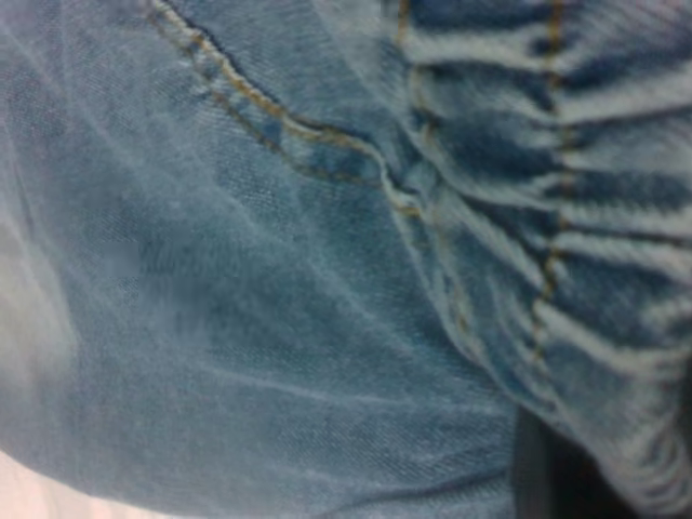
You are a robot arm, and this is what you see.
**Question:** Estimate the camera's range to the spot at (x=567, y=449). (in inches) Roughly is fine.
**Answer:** About 4 in

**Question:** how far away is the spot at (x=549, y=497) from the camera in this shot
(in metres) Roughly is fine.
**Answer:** About 0.09 m

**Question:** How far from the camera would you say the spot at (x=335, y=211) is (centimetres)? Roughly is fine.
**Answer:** About 15 cm

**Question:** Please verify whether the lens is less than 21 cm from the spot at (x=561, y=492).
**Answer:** Yes

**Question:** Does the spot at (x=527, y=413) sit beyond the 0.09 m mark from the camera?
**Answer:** Yes

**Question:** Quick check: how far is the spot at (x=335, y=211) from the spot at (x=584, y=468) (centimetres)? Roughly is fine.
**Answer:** About 8 cm

